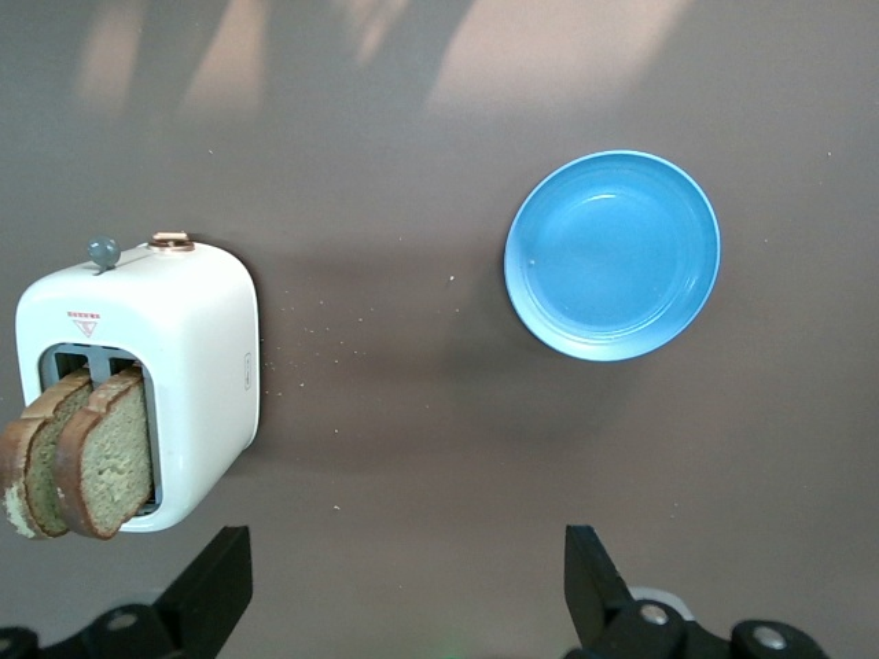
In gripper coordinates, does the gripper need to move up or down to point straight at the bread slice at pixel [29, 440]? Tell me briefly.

Move the gripper down.

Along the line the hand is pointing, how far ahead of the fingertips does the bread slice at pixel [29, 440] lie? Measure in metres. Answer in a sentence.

The forward offset of the bread slice at pixel [29, 440] from the gripper's fingertips along the gripper's axis is 0.187 meters.

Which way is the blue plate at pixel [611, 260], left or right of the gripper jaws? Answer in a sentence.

To line up with the blue plate at pixel [611, 260], the gripper must shift right.

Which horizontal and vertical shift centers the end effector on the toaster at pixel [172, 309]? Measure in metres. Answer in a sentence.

To center the toaster at pixel [172, 309] on the tool axis, the gripper moves 0.194 meters to the left and 0.061 meters up.

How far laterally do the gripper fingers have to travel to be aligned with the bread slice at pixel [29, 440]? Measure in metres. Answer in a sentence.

Laterally, the bread slice at pixel [29, 440] lies away from the gripper tips by 0.268 meters to the left.

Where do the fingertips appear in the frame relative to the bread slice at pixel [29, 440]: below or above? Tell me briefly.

In the frame, the fingertips are below the bread slice at pixel [29, 440].

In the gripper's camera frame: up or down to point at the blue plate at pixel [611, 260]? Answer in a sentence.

From the wrist cam's viewpoint, getting the tool on the blue plate at pixel [611, 260] means going up.

